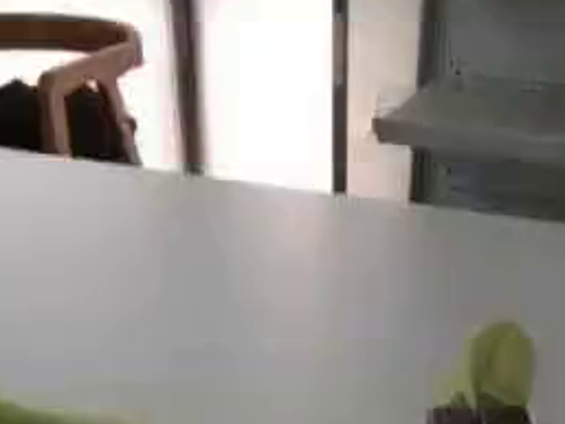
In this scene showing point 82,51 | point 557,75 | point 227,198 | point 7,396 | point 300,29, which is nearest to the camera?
point 7,396

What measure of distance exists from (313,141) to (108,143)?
0.465 metres

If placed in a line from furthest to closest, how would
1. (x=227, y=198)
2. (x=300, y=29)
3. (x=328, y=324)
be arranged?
(x=300, y=29)
(x=227, y=198)
(x=328, y=324)

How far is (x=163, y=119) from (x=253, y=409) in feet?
5.890

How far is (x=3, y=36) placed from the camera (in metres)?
2.029

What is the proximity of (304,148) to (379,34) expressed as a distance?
35.9 centimetres

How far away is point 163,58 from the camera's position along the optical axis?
79.19 inches

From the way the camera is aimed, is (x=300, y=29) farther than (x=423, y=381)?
Yes

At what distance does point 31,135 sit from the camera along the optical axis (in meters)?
1.672

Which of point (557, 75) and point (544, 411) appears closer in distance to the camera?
point (544, 411)

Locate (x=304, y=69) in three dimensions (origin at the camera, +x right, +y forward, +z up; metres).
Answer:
(0.061, 1.824, 0.343)

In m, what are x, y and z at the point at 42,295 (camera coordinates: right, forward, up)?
(-0.129, 0.444, -0.048)

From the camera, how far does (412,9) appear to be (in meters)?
1.623

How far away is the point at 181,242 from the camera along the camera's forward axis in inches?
20.14

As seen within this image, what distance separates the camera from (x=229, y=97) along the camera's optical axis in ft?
6.412

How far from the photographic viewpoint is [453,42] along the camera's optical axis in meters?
1.408

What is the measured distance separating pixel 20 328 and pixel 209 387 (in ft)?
0.388

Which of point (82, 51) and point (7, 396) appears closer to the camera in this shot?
point (7, 396)

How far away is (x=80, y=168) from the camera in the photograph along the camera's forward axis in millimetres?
672

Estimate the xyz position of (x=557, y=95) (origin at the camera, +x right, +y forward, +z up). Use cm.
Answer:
(48.8, 125.2, 21.2)

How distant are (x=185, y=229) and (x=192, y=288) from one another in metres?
0.096

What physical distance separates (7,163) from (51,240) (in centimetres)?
19.4

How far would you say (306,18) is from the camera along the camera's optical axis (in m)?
1.779
